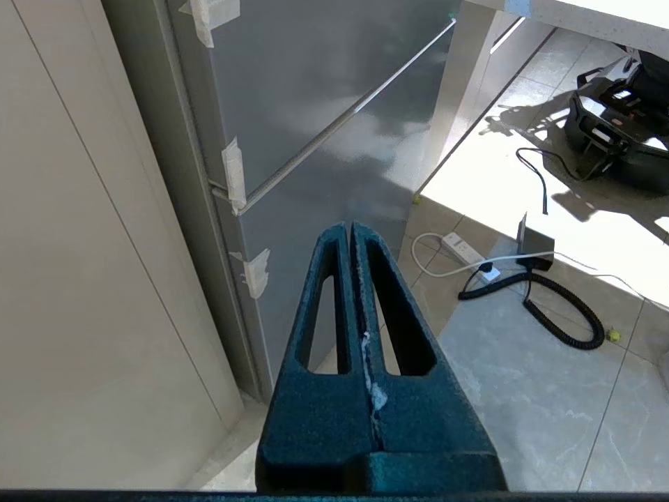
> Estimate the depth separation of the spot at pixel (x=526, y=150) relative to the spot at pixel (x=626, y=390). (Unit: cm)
59 cm
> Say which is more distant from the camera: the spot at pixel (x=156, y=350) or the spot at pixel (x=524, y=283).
The spot at pixel (x=524, y=283)
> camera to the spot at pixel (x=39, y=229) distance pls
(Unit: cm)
37 cm
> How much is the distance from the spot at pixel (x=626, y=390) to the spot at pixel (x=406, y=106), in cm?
96 cm
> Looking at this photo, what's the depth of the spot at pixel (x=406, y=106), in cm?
81 cm
